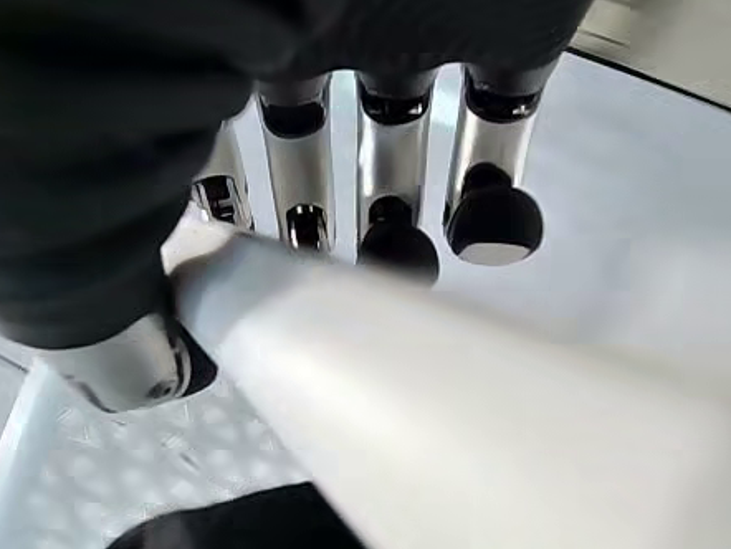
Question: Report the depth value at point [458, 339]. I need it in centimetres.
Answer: approximately 6.6cm

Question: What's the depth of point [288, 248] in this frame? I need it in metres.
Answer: approximately 0.091m

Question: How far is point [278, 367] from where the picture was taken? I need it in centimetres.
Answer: approximately 7.3cm

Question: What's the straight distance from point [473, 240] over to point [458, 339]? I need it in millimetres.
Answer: approximately 75mm

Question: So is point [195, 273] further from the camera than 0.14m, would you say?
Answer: nope

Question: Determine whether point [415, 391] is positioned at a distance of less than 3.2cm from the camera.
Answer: nope

